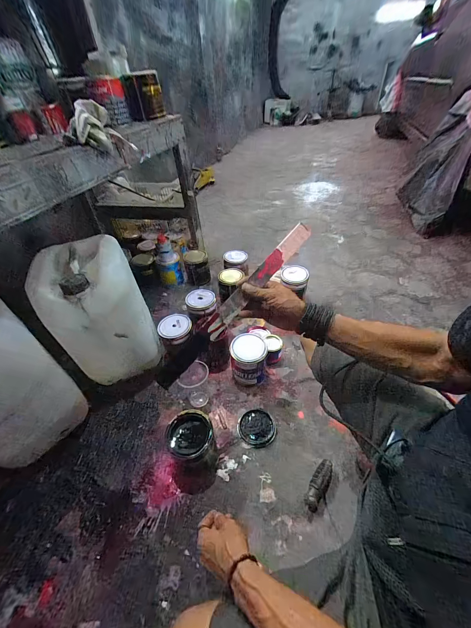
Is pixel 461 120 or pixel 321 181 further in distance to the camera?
pixel 321 181

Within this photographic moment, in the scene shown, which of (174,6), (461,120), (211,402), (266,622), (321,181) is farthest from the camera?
(321,181)

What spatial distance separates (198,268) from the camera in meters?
1.16

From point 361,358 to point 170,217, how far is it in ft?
4.18

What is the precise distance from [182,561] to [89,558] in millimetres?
200

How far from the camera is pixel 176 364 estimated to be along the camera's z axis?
828 millimetres

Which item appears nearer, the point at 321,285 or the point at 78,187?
the point at 78,187

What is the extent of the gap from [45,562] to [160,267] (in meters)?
0.94

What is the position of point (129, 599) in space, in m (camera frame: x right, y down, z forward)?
(-0.204, 0.546, 0.492)

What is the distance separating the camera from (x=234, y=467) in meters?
0.64

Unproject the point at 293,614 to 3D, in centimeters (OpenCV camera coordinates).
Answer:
(7.0, 36.6, 31.4)

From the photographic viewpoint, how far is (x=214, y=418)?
733mm

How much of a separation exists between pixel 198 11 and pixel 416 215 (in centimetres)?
184.6

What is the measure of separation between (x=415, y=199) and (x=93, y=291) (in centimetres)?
183.0

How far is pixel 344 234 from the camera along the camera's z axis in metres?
1.49

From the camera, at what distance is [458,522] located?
225mm

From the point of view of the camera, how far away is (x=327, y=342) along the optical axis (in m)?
0.48

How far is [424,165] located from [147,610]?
89.36 inches

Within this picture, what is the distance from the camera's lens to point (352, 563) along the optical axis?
0.37 m

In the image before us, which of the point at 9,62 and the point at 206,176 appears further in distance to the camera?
the point at 206,176

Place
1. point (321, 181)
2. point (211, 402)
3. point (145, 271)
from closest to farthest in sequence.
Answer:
1. point (211, 402)
2. point (145, 271)
3. point (321, 181)

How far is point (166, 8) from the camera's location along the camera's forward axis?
1586 millimetres

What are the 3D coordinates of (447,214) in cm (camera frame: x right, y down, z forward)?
(115.1, -54.0, 139.8)
